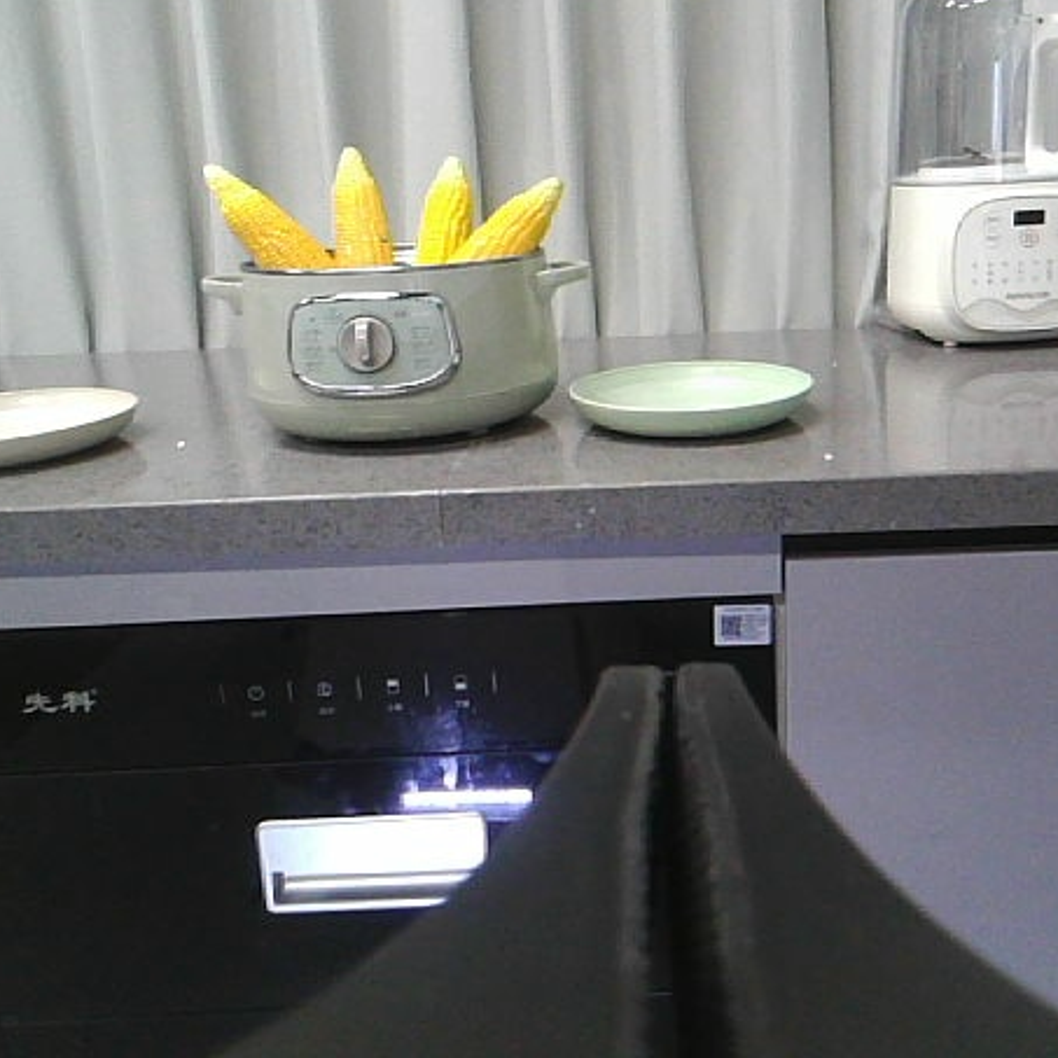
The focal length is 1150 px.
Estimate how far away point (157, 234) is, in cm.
134.0
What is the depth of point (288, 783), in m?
0.827
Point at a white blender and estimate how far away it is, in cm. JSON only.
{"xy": [996, 223], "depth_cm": 114.2}
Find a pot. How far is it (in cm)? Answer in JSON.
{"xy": [405, 351], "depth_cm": 82.6}
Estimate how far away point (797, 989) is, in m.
0.065
